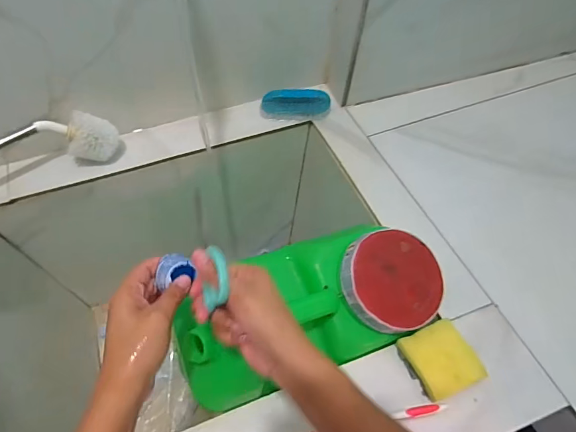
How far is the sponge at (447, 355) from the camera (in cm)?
47.1
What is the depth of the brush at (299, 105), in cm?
71.1
